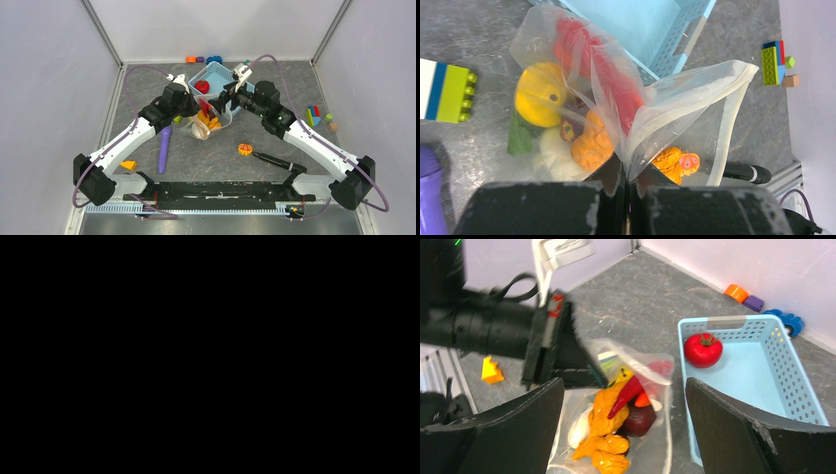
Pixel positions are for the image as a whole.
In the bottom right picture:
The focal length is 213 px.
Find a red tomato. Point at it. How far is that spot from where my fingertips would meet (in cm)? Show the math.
Where the fingertips would meet: at (624, 380), depth ~ 15.0 cm
Red tomato: at (703, 349), depth ~ 44.4 cm
Forward = object depth - fingertip depth = 44.4 - 15.0 = 29.4 cm
Right of the fingertips ~ 16.3 cm
Down from the fingertips ~ -3.2 cm
Total distance = sqrt(forward**2 + right**2 + down**2) = sqrt(29.4**2 + 16.3**2 + (-3.2)**2) = 33.8 cm
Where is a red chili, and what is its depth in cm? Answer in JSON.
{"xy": [628, 392], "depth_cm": 29.5}
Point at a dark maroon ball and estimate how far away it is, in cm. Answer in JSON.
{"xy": [639, 420], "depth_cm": 31.4}
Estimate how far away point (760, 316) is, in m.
0.446
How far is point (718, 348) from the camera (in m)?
0.443
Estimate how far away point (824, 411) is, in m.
0.409
